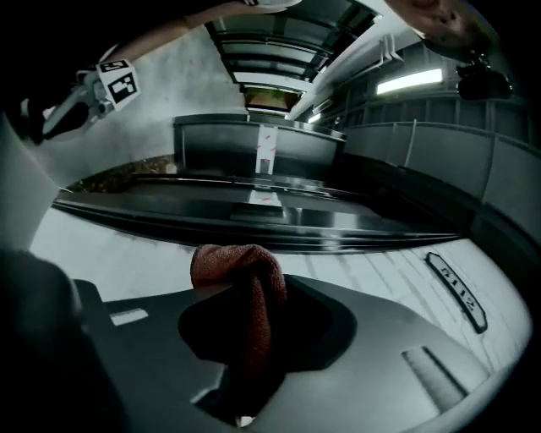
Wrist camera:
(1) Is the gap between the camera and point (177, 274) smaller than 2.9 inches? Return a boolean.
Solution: False
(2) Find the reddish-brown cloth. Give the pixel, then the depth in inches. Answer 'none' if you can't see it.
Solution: (240, 275), 4 inches
